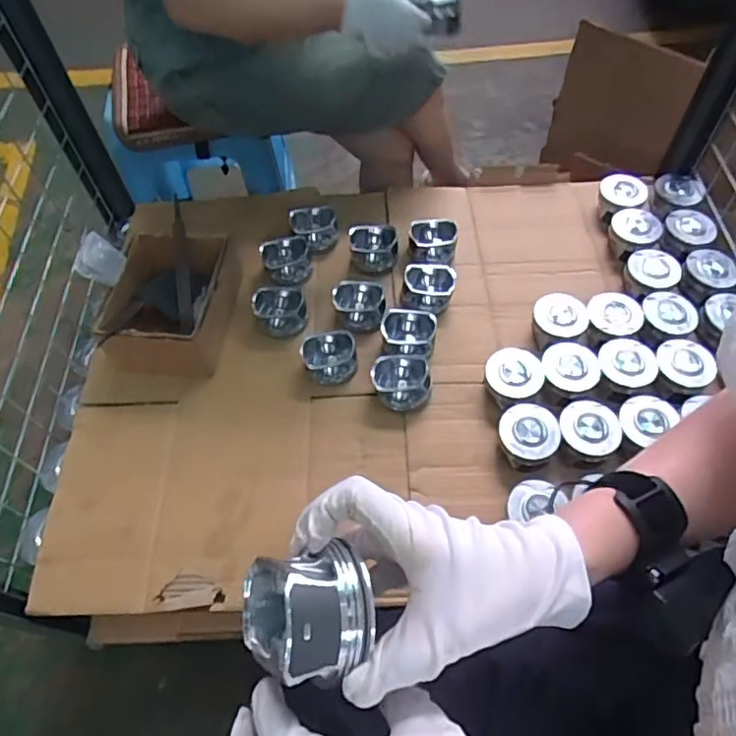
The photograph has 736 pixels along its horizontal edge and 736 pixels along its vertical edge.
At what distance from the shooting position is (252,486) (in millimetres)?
760

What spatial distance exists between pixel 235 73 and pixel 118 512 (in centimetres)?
61.8

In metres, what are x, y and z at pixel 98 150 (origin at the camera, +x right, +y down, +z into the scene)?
(-0.416, -0.337, 0.907)

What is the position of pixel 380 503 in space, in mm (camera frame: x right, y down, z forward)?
(7, 73, 315)

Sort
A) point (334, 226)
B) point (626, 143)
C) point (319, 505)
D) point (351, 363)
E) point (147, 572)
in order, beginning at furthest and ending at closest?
point (626, 143) → point (334, 226) → point (351, 363) → point (147, 572) → point (319, 505)

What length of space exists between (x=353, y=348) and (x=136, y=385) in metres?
0.314

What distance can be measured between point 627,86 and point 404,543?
104.6 cm

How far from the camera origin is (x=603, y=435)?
0.727m

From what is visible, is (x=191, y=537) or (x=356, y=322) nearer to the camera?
(x=191, y=537)

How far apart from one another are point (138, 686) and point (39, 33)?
968mm

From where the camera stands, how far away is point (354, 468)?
77.2 centimetres

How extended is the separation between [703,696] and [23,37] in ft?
3.137

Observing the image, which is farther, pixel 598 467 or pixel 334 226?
pixel 334 226

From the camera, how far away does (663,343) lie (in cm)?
79.3

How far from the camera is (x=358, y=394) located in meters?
0.820

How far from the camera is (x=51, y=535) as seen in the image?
0.726m

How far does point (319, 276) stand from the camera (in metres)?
0.902

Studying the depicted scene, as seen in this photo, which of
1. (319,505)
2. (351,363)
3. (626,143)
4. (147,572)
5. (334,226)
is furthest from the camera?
(626,143)

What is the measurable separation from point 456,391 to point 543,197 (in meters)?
0.421

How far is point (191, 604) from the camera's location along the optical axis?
69.6 centimetres

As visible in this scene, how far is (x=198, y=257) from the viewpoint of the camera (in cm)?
86.1

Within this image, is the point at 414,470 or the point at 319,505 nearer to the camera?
the point at 319,505

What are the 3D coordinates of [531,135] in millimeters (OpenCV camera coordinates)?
(457, -649, 1638)
